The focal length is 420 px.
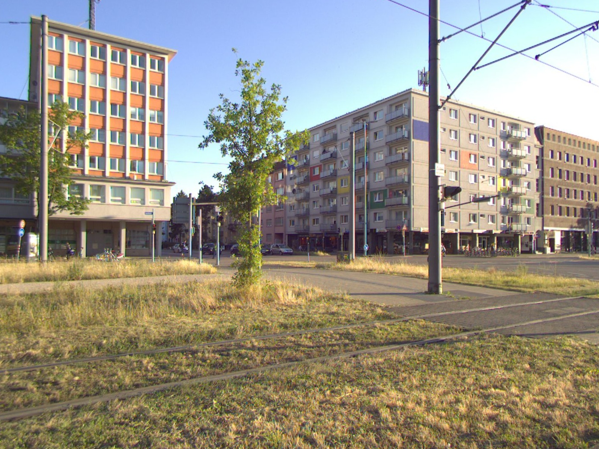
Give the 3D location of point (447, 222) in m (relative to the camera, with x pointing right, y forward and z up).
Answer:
(20.38, 60.45, 0.20)

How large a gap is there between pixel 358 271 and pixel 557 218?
74.2 metres

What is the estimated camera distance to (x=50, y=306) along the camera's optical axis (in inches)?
346

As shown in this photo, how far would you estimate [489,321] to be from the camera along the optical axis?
318 inches

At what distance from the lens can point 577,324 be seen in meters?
7.77

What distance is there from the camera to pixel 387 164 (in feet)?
196

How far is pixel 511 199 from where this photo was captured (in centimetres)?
7048

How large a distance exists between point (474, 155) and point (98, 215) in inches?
2052

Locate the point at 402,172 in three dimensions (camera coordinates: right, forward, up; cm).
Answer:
(1369, 5828, 669)

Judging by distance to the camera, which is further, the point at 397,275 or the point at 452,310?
the point at 397,275

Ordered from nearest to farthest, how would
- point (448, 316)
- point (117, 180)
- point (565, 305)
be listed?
point (448, 316) < point (565, 305) < point (117, 180)

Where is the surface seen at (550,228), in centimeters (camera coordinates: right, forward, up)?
(4293, 7601, -72)

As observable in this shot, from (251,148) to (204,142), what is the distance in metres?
1.11

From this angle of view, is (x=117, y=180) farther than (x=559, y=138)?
No

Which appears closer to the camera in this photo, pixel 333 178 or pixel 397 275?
pixel 397 275

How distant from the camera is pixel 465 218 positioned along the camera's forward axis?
62.9m

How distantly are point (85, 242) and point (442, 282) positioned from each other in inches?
1759

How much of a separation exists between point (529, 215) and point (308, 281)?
70.1 m

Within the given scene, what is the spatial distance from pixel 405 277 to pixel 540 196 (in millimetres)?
69765

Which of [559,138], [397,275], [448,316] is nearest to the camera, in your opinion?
[448,316]

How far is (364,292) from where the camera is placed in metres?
11.2

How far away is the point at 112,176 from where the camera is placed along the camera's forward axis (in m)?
42.9

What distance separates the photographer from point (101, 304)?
29.7ft
